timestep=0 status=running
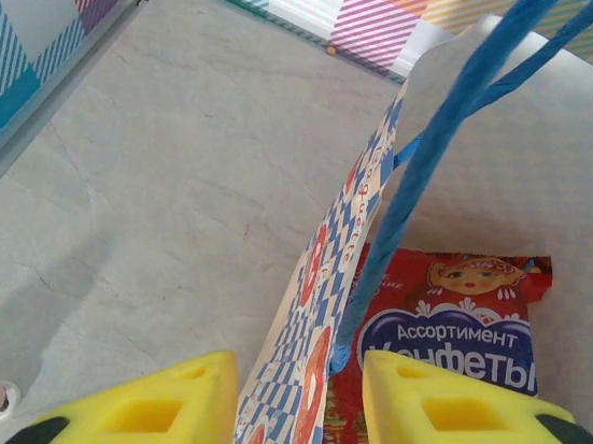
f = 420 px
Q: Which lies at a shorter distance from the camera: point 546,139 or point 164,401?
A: point 164,401
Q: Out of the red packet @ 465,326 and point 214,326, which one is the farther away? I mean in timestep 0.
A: point 214,326
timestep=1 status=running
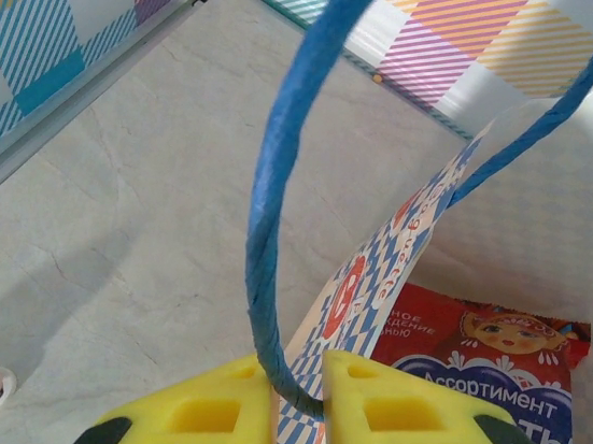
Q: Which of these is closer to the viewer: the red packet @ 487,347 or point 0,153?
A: red packet @ 487,347
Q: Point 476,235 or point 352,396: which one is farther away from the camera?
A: point 476,235
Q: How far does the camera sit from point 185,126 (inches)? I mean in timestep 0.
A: 17.4
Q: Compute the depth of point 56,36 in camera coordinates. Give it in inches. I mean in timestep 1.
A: 15.7
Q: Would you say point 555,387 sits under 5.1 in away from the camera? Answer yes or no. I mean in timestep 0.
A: No
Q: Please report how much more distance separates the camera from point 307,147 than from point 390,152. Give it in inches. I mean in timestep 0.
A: 12.2
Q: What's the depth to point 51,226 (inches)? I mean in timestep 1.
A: 13.9
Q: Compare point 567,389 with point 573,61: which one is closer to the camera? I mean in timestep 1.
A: point 567,389
